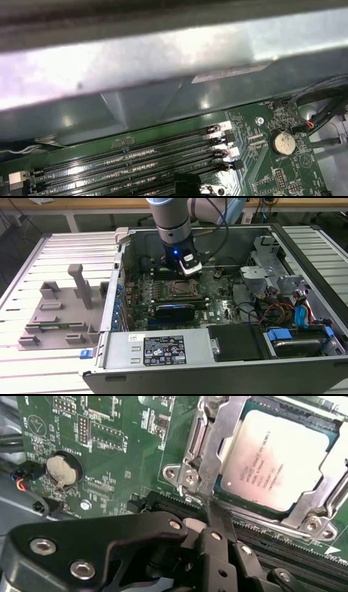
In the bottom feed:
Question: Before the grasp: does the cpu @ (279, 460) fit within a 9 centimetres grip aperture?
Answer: yes

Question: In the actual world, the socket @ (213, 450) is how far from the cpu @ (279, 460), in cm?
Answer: 3.2 centimetres

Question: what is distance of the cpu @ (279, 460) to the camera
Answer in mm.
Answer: It's 130 millimetres away.

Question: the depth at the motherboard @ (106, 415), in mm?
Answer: Around 147 millimetres.

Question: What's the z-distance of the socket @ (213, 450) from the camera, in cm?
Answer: Its depth is about 13.6 centimetres.

